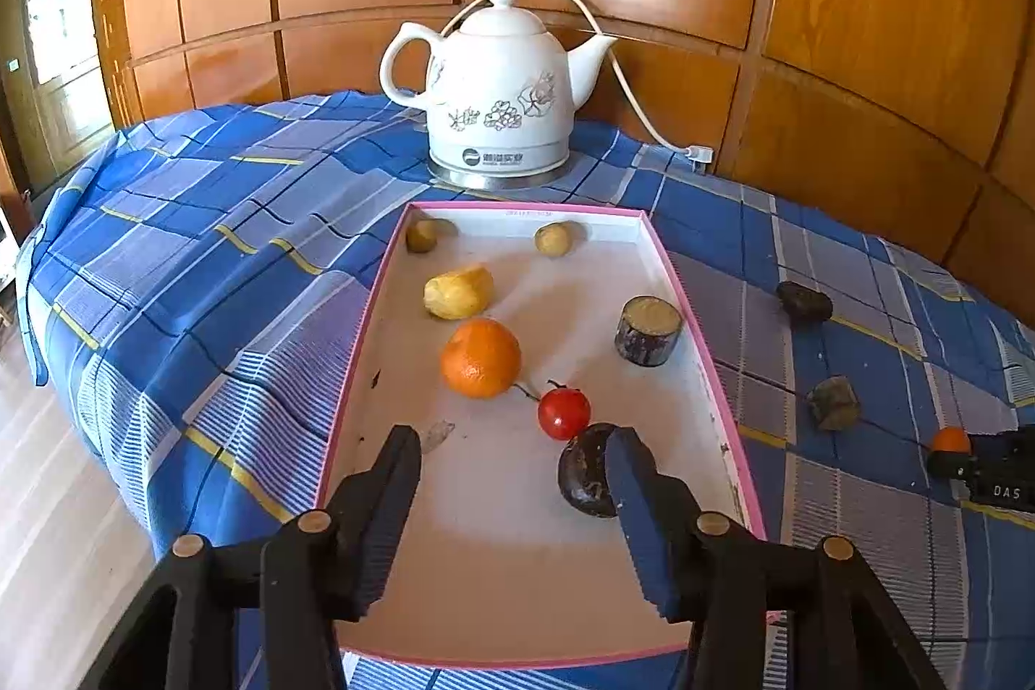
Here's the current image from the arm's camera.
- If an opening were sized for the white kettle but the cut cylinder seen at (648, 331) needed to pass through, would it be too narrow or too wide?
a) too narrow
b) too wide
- b)
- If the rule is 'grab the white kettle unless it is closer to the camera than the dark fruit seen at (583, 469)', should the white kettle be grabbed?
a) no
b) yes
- b)
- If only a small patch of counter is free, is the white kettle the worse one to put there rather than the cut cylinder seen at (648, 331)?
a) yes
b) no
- a)
